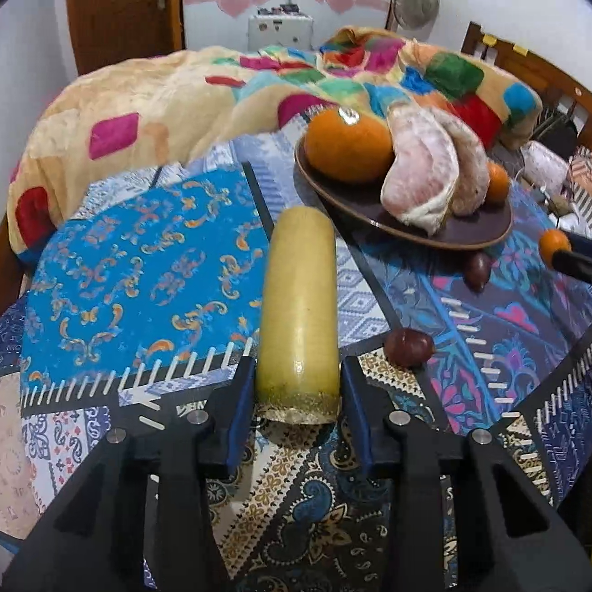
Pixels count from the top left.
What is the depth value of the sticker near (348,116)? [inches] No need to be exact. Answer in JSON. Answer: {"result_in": 6}
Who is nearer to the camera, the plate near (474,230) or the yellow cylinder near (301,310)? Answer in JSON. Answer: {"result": "yellow cylinder"}
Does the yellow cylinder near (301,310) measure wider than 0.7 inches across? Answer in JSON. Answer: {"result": true}
